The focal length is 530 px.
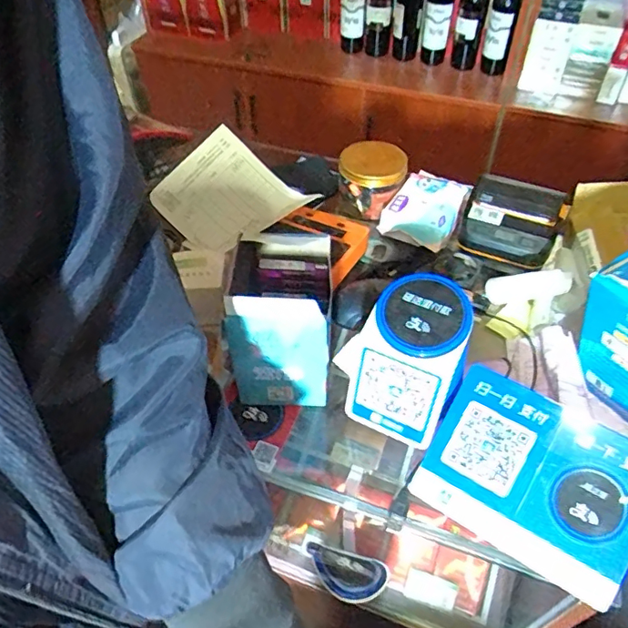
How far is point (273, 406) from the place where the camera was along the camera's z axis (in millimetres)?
497

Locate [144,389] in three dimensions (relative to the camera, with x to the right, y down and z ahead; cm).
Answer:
(-9.1, 4.0, 28.4)

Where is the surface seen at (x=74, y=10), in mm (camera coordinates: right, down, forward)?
(-94, -119, 209)

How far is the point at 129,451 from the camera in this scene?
0.927ft

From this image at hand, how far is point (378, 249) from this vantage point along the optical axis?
64.3 cm

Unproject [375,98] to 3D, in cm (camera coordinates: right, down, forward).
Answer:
(17.9, -62.7, 154.2)

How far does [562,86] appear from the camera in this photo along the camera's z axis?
58.03 inches

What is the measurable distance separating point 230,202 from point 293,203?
77 mm

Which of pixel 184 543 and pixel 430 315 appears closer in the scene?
pixel 184 543

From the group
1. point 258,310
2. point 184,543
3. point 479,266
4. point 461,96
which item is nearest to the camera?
point 184,543

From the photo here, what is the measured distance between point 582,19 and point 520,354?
1.159 metres

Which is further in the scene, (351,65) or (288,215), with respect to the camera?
(351,65)

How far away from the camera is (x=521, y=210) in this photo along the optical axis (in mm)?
592

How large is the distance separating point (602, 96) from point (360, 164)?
3.590ft

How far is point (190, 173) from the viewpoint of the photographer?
62.9 centimetres

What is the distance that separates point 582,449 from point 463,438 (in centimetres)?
8.8

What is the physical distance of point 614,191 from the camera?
0.583 meters

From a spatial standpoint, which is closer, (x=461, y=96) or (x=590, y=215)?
(x=590, y=215)

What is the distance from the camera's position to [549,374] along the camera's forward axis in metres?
0.467

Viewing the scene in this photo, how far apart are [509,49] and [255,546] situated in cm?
149.4

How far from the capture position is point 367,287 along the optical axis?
0.556 m

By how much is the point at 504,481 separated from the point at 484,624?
0.897 ft

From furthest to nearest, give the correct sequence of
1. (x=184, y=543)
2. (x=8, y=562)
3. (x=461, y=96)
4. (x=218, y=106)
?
(x=218, y=106)
(x=461, y=96)
(x=184, y=543)
(x=8, y=562)
